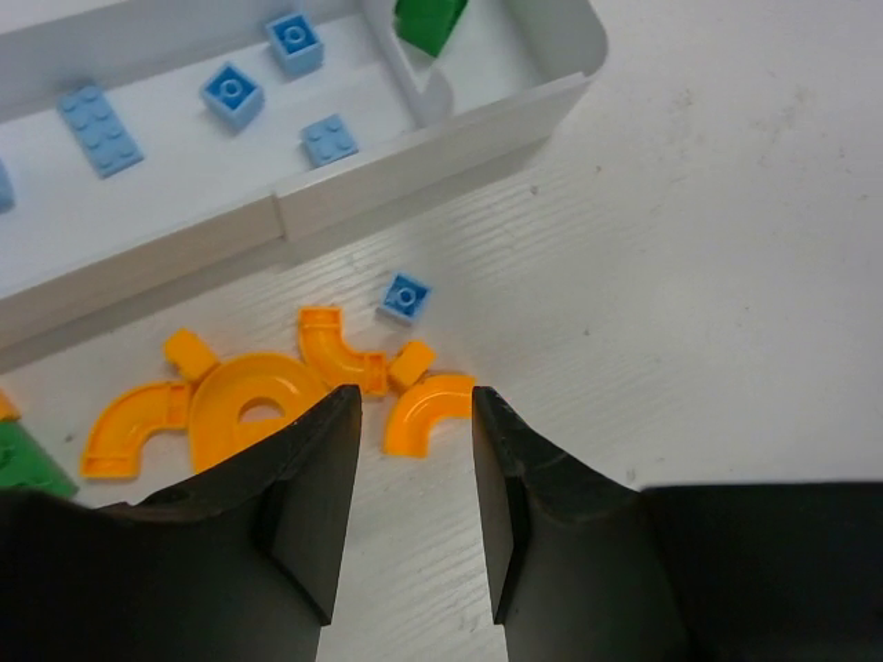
Suppose a camera move to centre the green brick near (25, 465) is too small. Which side of centre will the green brick near (25, 465) still be on, right or left? -> left
Relative to the gripper in the camera image, which side does the small blue brick near (105, 141) leave unoccupied, left or right? -> right
Which side edge, right or left, could the small blue brick near (105, 141) reach with the shorter sideways trip? -> left
